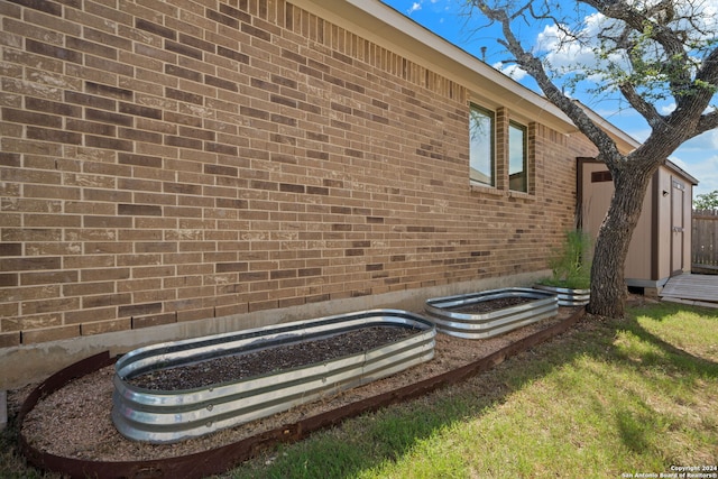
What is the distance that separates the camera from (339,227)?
4203 mm

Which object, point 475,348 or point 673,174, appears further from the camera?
point 673,174

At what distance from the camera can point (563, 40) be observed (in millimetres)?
6020

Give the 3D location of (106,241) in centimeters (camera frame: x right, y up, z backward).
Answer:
(-185, -2, -271)

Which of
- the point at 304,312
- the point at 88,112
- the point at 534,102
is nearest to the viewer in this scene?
the point at 88,112

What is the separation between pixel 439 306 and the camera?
4.66 meters

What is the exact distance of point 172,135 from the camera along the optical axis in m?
3.00

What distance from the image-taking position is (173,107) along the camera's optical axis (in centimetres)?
300

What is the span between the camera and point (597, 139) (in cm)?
577

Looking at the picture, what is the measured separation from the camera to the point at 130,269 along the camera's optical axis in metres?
2.82

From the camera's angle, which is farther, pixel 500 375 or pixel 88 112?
pixel 500 375

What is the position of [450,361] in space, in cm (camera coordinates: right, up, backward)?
(83, -111, -335)

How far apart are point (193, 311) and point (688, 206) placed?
1416 cm

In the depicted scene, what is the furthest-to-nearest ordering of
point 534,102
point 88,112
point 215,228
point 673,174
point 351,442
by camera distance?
point 673,174
point 534,102
point 215,228
point 88,112
point 351,442

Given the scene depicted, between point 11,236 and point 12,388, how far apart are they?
98cm

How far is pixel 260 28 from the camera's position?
3523 mm

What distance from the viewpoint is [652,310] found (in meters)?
6.37

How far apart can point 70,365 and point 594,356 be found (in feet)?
15.5

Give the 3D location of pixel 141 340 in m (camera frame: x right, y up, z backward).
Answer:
(-1.68, -0.78, -2.87)

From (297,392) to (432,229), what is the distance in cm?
355

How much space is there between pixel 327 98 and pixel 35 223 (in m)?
2.82

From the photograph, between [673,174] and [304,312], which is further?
[673,174]

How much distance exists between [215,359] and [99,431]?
2.83 ft
